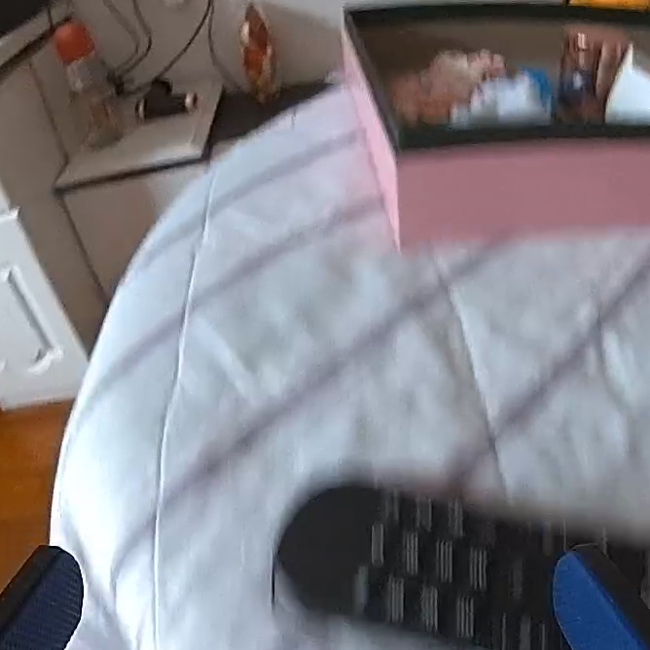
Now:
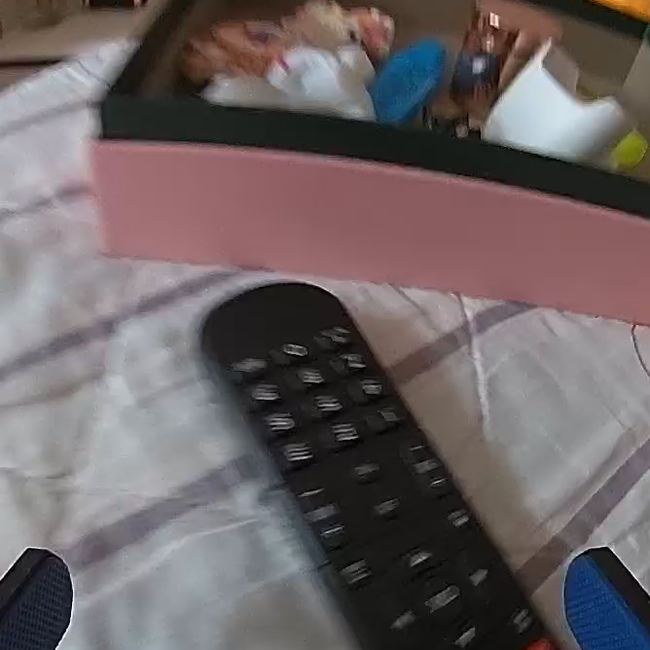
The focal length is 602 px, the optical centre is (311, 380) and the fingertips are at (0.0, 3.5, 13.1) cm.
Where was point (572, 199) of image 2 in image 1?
out of view
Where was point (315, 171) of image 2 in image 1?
[545, 159]
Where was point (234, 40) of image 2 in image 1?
[407, 93]
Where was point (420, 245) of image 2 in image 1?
[606, 199]
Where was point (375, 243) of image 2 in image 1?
[578, 203]
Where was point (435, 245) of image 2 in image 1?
[614, 197]
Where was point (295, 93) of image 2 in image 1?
[496, 116]
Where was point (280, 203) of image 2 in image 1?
[521, 186]
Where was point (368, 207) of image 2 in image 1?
[577, 177]
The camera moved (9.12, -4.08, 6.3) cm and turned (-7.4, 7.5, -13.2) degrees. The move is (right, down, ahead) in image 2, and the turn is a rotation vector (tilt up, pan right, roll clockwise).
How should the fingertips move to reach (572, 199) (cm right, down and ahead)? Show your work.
Same point in image 1: out of view, so can't triangulate
Depth by eye ≈ 16.2 cm
Right of the camera ≈ 7.8 cm
Down from the camera ≈ -5.4 cm
Offset = (right, down, depth) - fingertips = (7.8, -5.4, 16.2) - (0.0, 3.5, 13.1) = (7.8, -8.9, 3.1) cm
Between the fingers? no
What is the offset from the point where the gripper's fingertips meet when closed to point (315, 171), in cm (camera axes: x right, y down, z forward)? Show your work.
Same point in image 1: (545, 159)
Lens distortion: too large to triangulate
Depth by eye ≈ 16.1 cm
Right of the camera ≈ 0.1 cm
Down from the camera ≈ -5.8 cm
Offset = (right, down, depth) - fingertips = (0.1, -5.8, 16.1) - (0.0, 3.5, 13.1) = (0.1, -9.3, 3.0) cm
Between the fingers? no
